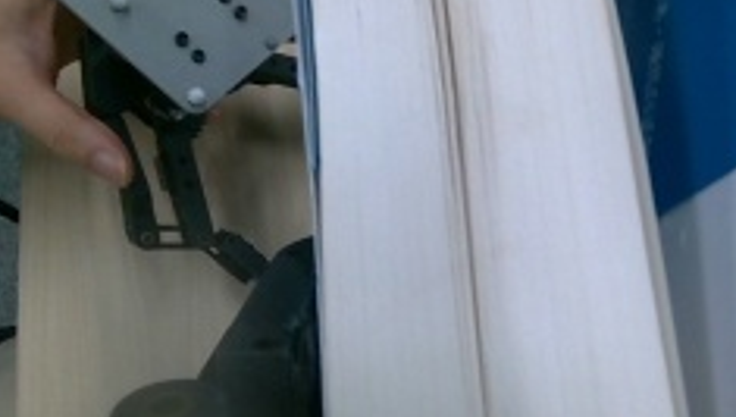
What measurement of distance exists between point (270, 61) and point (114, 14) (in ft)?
0.290

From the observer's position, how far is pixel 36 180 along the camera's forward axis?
36.8 centimetres

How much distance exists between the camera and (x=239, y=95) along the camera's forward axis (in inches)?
14.87

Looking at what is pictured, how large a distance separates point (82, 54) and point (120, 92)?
21 millimetres

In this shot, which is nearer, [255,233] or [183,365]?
[183,365]

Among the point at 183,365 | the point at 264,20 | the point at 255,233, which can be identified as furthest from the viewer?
the point at 255,233

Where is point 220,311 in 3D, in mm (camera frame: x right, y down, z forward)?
(-68, 49, 327)

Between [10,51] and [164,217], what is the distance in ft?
0.319

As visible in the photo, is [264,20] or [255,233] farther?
[255,233]

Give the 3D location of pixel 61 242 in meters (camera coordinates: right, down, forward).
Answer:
(-0.151, 0.018, 0.352)

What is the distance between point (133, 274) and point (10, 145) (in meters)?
0.985

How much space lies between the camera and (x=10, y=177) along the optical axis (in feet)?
3.829

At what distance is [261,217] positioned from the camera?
0.345 m

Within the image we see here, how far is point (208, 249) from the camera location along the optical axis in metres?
0.299

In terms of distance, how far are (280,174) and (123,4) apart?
0.144 metres

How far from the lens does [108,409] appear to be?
31.3 cm

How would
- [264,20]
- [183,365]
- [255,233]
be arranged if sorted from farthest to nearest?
[255,233] → [183,365] → [264,20]

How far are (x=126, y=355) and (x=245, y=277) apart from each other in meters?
0.071

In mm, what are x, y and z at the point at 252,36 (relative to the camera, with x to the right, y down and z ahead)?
(-39, -58, 240)

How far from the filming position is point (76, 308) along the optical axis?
1.102 feet

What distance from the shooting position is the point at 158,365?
0.320 metres

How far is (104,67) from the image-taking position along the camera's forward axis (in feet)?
0.880
